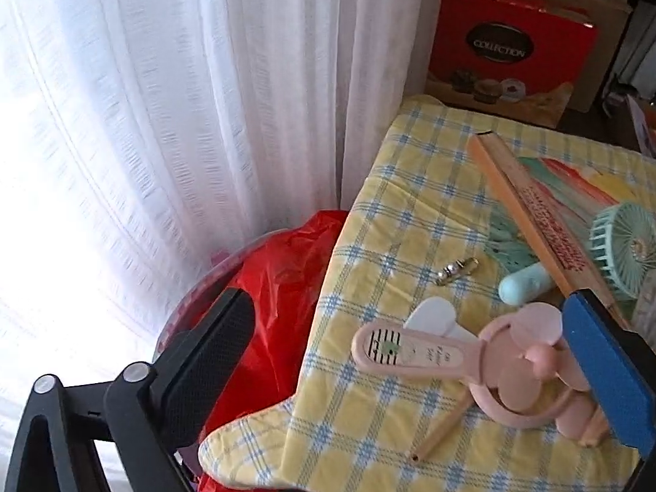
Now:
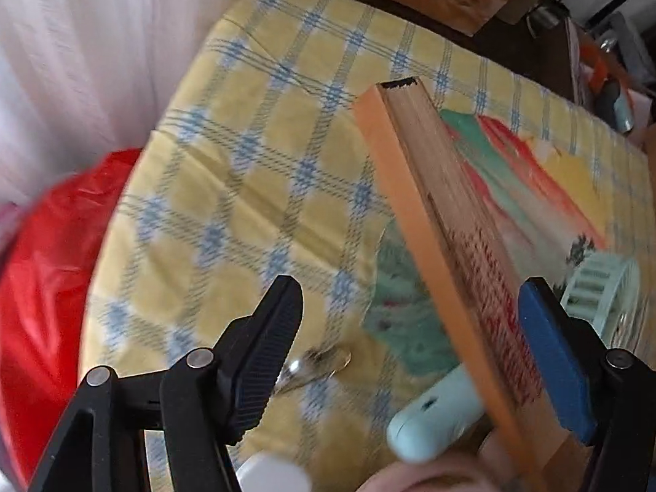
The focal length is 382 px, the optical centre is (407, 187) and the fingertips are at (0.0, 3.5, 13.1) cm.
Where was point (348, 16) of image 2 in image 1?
[459, 117]
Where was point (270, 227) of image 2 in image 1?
[435, 211]
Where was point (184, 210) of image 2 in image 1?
[391, 205]
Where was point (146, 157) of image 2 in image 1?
[364, 187]
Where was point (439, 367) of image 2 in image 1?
[526, 265]
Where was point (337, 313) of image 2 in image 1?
[470, 246]
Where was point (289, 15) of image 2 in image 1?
[427, 121]
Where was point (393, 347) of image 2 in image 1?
[501, 261]
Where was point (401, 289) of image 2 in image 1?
[503, 235]
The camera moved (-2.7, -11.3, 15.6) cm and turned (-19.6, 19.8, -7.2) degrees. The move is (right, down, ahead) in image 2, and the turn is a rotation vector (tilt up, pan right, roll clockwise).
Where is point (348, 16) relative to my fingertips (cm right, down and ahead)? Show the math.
Match in image 1: (459, 117)
Lens distortion: too large to triangulate
Depth ≈ 22.1 cm
Right of the camera ≈ -3.7 cm
Down from the camera ≈ -10.8 cm
From the fingertips = (right, down, depth) - fingertips = (-3.7, -10.8, 22.1) - (0.0, 3.5, 13.1) = (-3.7, -14.3, 9.0) cm
Between the fingers? no
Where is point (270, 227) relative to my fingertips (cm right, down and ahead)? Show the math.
Match in image 1: (435, 211)
Lens distortion: small
With the camera's turn undone = (435, 211) rotated by (19.6, -19.8, 7.2) degrees = (303, 70)
Shift in y = 70 - 227 = -157 px
Pixels from centre = 70 - 187 = -117 px
Depth = (focal length · move down - pixels from centre · move ahead) / shift = (382 · (-11.3) - (-117) · 15.6) / (-157) = (-4316.6 - (-1825.2)) / (-157) = -2491.4 / (-157) = 15.9 cm
Right of the camera ≈ -6.0 cm
Down from the camera ≈ 1.7 cm
From the fingertips = (right, down, depth) - fingertips = (-6.0, 1.7, 15.9) - (0.0, 3.5, 13.1) = (-6.0, -1.8, 2.8) cm
Between the fingers? no
